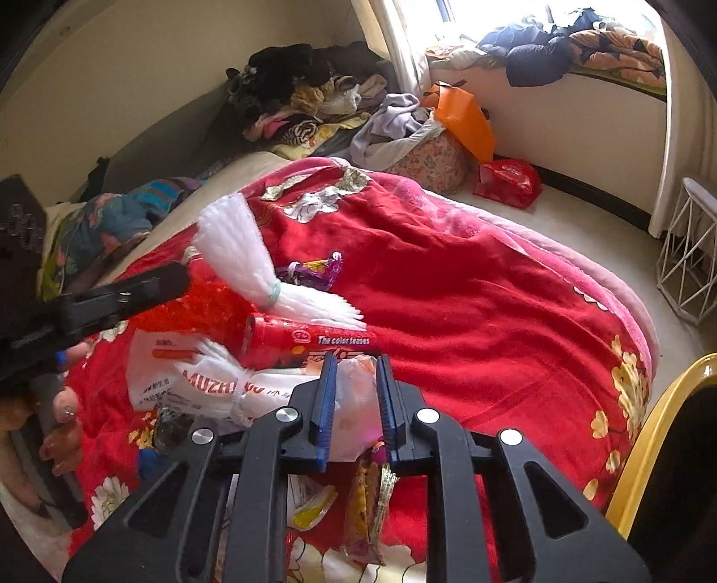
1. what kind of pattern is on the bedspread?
it has a floral pattern with white and yellow flowers.
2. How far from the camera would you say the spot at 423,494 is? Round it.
About 12 cm.
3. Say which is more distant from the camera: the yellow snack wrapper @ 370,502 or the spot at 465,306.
The spot at 465,306.
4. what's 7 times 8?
7 times 8 is 56.
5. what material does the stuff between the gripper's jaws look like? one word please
plastic
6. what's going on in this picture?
a black two-jaw gripper is reaching over a bed where wrappers, plastic packaging and other small items are piled up, with heaps of clothes in the background.
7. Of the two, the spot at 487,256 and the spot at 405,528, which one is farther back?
The spot at 487,256.
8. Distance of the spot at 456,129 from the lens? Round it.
About 108 cm.
